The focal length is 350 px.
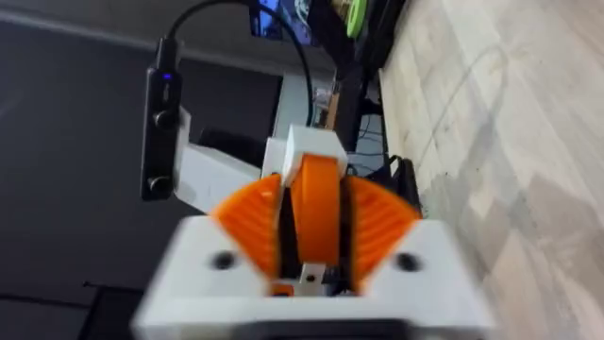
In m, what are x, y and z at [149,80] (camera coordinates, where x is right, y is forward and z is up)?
(-0.136, 0.300, 0.073)

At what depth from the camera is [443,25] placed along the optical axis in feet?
1.540

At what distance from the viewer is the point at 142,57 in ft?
10.048

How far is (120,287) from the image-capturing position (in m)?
1.742

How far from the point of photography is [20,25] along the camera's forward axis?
10.175 ft

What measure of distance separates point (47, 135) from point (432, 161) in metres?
2.909

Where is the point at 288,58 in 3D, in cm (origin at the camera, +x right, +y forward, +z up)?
(-15.4, 307.5, 95.0)

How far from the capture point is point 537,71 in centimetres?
27.6

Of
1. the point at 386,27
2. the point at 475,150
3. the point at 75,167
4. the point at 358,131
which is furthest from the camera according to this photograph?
the point at 75,167

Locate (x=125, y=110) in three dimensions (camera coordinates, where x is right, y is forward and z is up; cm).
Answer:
(-141.2, 271.3, 43.0)

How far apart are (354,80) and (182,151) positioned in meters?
0.747

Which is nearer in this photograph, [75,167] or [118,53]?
[75,167]

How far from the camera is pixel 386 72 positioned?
2.322ft

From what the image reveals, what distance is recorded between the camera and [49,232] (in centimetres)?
210.7

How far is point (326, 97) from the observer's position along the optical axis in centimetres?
197.9

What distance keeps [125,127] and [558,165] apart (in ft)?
9.317

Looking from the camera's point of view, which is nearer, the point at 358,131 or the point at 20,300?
the point at 358,131

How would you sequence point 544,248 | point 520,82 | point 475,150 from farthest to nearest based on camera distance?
point 475,150, point 520,82, point 544,248

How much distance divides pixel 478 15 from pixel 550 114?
0.595 ft

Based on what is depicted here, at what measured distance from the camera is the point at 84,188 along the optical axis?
7.539ft

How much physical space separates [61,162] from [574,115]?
9.357ft

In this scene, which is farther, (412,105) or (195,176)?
(412,105)

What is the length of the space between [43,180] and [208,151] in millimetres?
2587
